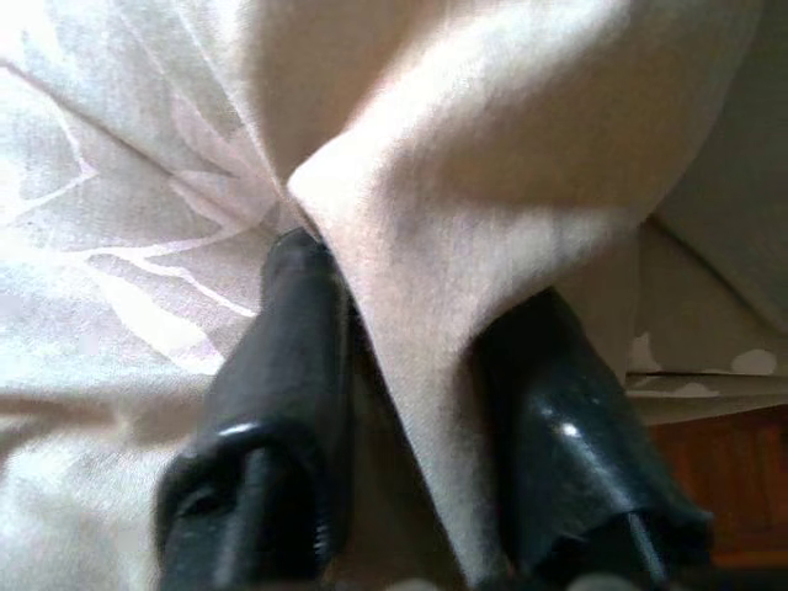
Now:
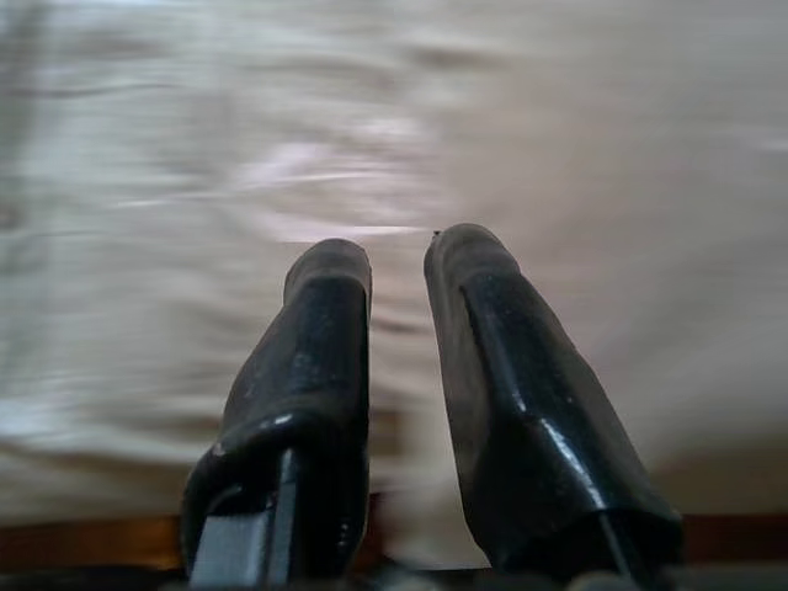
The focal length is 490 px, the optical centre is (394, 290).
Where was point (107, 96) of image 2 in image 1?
out of view
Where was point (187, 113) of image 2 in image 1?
out of view
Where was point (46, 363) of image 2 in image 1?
out of view
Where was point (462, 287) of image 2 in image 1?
on the gripper
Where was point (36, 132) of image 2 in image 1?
out of view
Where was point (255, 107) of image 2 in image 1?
out of view
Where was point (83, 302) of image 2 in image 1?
out of view
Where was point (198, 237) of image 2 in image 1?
out of view
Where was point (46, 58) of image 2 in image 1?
out of view
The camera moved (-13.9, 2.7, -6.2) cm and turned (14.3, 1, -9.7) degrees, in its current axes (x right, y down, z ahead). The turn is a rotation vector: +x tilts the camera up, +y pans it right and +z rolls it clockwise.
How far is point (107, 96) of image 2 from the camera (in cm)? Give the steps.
Same point in image 1: out of view, so can't triangulate
Depth by eye ≈ 29.0 cm
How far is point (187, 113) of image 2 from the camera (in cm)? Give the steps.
Same point in image 1: out of view, so can't triangulate
Depth by eye ≈ 27.7 cm
